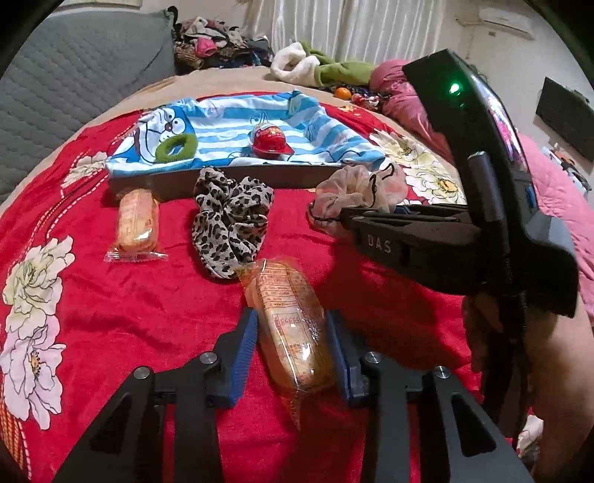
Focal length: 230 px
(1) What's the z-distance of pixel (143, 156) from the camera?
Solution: I'd estimate 253 millimetres.
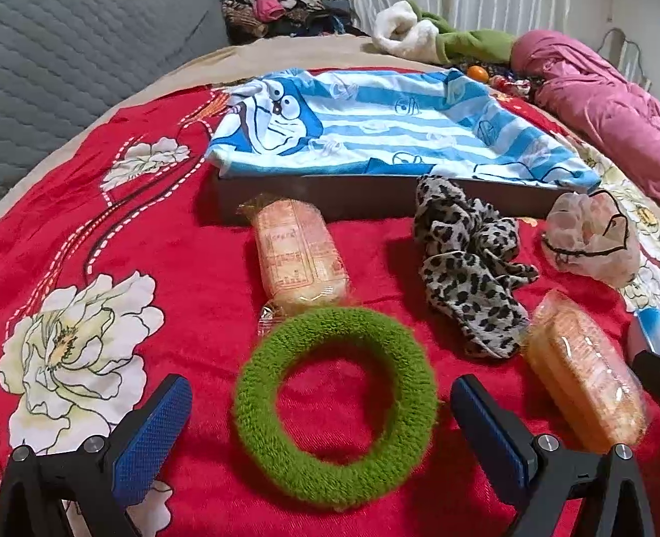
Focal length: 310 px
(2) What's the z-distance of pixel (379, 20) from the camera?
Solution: I'd estimate 831 millimetres.
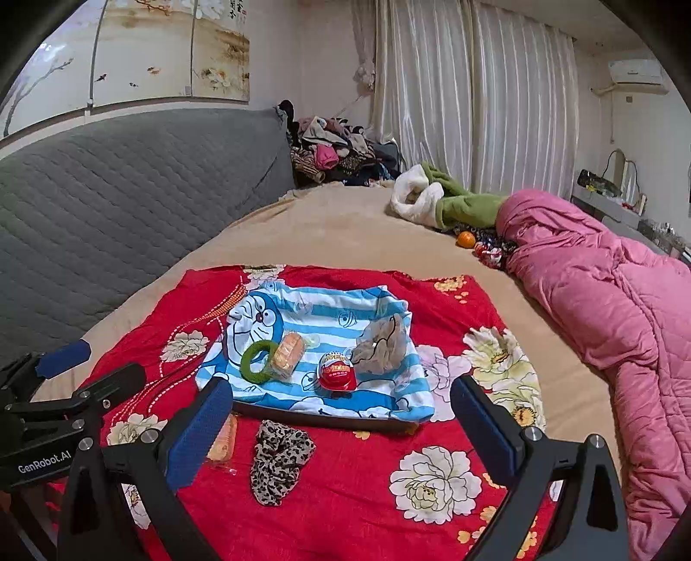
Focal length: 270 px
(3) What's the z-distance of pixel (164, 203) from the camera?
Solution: I'd estimate 743 millimetres.
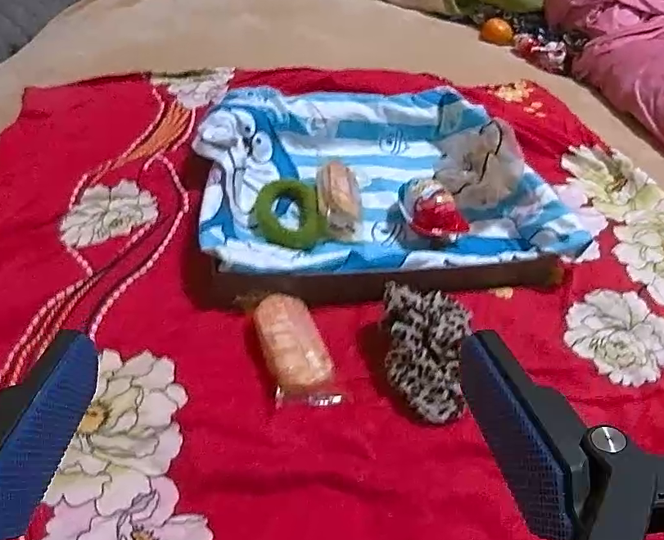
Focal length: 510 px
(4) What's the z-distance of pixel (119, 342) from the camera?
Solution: I'd estimate 343 millimetres.
